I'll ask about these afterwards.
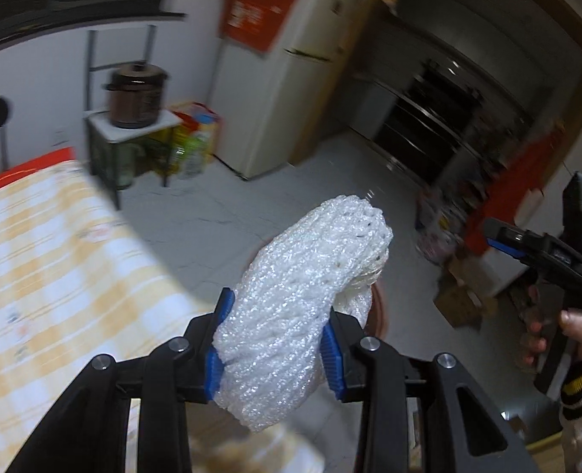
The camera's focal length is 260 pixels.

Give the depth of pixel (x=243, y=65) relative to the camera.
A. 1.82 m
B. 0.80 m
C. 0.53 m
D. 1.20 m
D. 1.20 m
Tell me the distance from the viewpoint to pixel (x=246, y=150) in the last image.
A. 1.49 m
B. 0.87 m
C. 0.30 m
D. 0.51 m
A. 1.49 m
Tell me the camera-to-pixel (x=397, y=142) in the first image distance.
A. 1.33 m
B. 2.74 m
B. 2.74 m
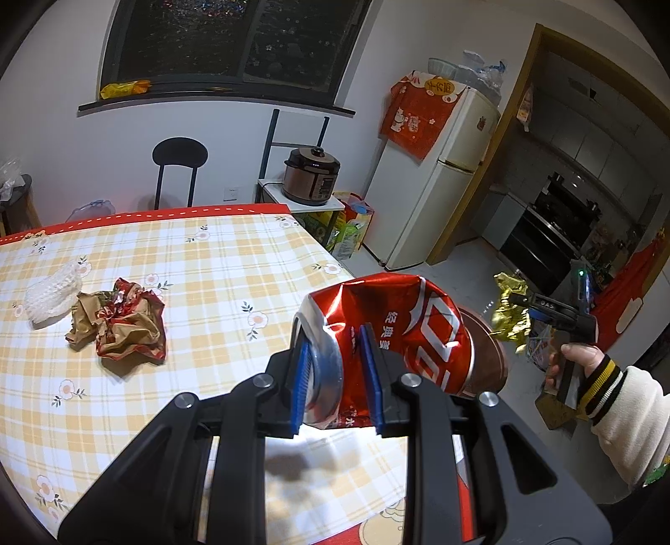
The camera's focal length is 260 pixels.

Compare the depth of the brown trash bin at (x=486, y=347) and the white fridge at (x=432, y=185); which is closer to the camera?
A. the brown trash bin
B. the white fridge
A. the brown trash bin
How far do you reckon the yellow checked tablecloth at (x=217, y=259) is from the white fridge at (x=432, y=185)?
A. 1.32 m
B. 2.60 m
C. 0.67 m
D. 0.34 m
A. 1.32 m
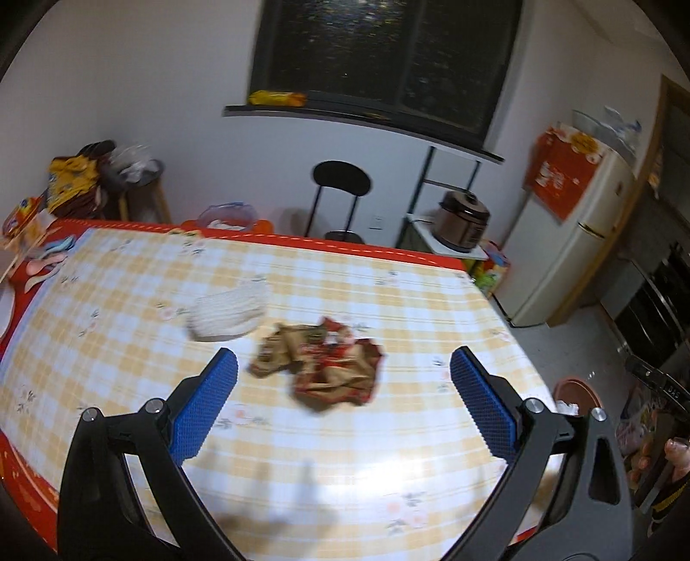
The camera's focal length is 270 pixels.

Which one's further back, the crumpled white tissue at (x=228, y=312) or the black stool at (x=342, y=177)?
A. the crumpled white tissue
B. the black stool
B. the black stool
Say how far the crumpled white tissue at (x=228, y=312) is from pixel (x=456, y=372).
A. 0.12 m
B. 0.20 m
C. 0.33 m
C. 0.33 m
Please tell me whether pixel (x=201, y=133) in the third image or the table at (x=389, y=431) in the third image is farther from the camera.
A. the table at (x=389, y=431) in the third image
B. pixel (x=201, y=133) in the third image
B. pixel (x=201, y=133) in the third image
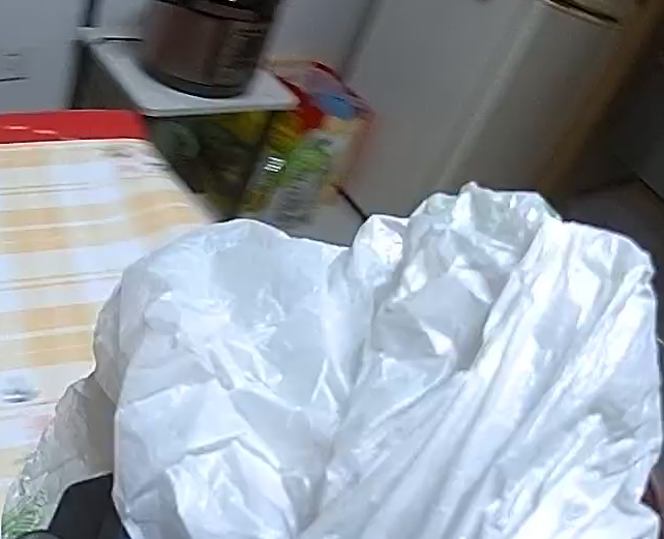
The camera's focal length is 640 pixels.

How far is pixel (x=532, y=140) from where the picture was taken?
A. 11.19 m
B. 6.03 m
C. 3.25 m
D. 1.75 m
D. 1.75 m
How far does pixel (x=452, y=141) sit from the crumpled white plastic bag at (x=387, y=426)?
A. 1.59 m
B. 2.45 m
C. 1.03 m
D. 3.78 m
A. 1.59 m
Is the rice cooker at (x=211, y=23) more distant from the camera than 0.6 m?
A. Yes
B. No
A. Yes
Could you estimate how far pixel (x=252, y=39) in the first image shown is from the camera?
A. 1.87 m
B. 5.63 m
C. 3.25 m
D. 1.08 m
D. 1.08 m
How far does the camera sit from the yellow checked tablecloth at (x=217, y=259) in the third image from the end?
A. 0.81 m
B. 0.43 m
B. 0.43 m
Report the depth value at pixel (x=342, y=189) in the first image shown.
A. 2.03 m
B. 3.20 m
A. 2.03 m
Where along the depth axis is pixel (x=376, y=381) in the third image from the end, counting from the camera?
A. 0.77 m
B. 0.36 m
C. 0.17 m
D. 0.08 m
D. 0.08 m
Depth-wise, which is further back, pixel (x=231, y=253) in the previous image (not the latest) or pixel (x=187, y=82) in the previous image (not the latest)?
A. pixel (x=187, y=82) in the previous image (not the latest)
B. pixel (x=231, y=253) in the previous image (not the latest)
A. pixel (x=187, y=82) in the previous image (not the latest)
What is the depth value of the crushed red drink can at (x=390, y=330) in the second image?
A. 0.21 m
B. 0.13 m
B. 0.13 m
